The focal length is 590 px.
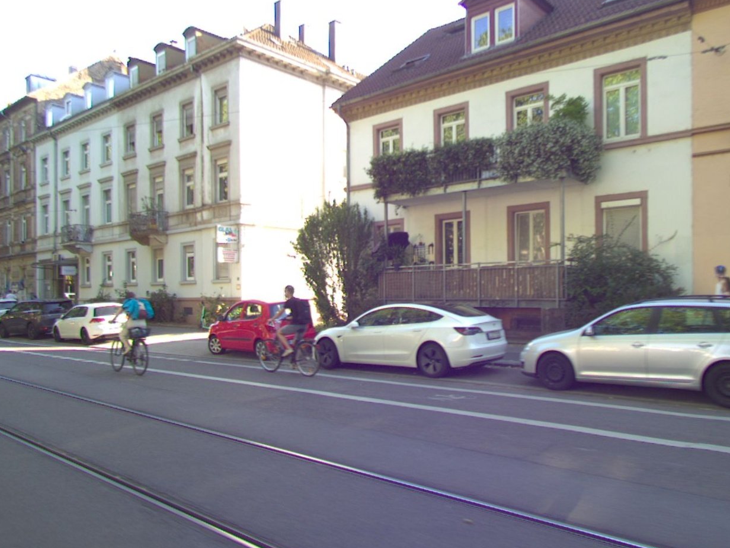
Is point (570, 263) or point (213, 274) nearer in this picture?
point (570, 263)

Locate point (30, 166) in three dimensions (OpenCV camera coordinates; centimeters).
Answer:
(-2351, -735, 4316)

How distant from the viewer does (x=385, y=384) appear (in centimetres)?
1087

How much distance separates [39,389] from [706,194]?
14517mm

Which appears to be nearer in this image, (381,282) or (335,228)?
(381,282)

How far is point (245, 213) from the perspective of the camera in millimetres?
26419

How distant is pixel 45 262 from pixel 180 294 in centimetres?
1669

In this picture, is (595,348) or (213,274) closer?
(595,348)

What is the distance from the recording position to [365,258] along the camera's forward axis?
2120 centimetres

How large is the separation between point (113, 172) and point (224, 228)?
12.0 metres

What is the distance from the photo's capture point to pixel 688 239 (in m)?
14.0

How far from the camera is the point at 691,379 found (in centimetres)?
817

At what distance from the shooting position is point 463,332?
11.0 metres

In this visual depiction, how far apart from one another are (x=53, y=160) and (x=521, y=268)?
118ft

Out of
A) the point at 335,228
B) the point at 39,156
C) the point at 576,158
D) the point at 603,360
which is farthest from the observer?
the point at 39,156

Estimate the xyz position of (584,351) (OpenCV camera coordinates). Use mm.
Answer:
(3500, 1204, 9212)

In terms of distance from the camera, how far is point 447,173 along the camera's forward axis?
17.0 m

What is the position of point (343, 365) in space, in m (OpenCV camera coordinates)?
(-0.44, 1.94, 12.89)

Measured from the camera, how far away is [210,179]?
27.9 metres

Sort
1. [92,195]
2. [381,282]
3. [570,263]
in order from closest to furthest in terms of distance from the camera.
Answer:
[570,263] < [381,282] < [92,195]

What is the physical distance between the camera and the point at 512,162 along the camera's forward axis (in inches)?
607

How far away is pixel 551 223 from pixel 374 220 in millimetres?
6697

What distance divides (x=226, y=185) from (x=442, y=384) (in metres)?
21.6
